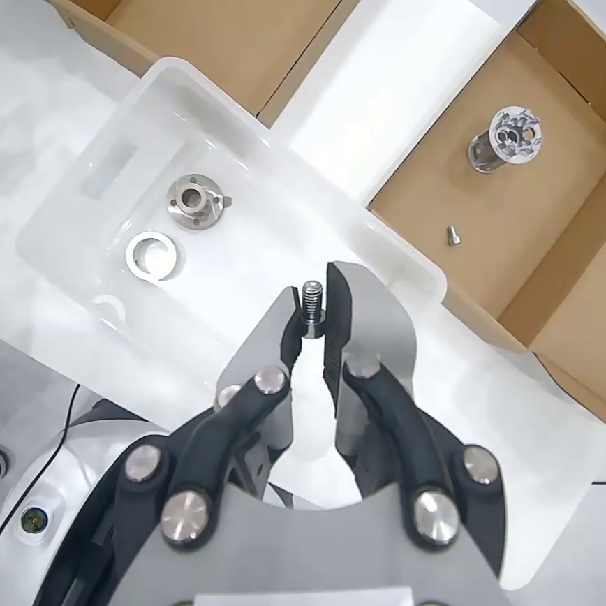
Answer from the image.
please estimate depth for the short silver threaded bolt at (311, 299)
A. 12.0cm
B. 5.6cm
A
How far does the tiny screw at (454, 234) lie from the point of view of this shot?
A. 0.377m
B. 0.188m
A
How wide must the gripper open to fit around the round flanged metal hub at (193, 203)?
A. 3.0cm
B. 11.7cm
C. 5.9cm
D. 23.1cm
C
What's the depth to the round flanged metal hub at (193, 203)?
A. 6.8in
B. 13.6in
B
